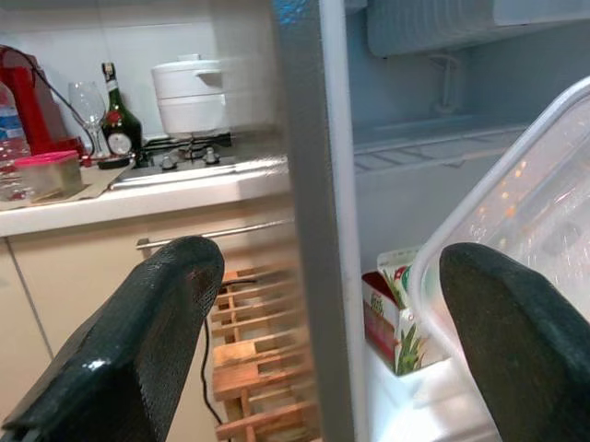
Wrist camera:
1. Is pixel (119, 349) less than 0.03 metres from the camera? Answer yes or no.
no
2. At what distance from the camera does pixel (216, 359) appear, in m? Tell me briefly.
Depth: 0.461 metres.
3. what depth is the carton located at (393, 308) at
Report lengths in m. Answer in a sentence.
That's 0.330 metres.
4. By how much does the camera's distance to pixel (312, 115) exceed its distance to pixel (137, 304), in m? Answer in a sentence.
The gap is 0.121 metres.
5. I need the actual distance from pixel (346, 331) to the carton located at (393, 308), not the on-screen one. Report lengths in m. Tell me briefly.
Around 0.109 metres, point to point.
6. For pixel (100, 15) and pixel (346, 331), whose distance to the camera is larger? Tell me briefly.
Farther: pixel (100, 15)
